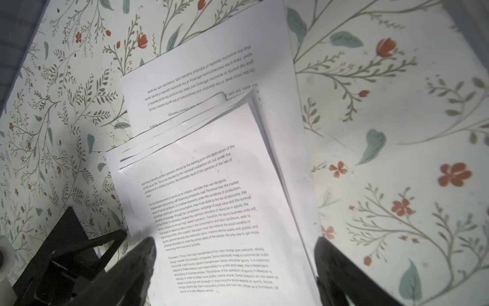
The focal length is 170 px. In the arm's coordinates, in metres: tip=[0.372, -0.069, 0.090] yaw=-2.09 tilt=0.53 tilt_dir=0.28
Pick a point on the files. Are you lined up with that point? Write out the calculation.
Files: pixel (212, 185)
Going straight down, the gripper lands at: (265, 196)
Error right in the picture ≈ -0.060 m
Error up in the picture ≈ 0.002 m
Picture right, in the arm's axes = (cos(yaw), sin(yaw)) = (cos(-2.09), sin(-2.09)) = (-0.496, -0.868)
Picture up, in the arm's axes = (-sin(yaw), cos(yaw)) = (0.868, -0.496)
Move = error right × picture right + error up × picture up = -0.060 × (-0.496, -0.868) + 0.002 × (0.868, -0.496) = (0.031, 0.051) m
Goal = tip + move = (0.372, -0.069) + (0.031, 0.051) = (0.403, -0.018) m
Length of the move = √(0.031² + 0.051²) = 0.060 m
Lined up (within 0.02 m)? 0.060 ≥ 0.02, so no
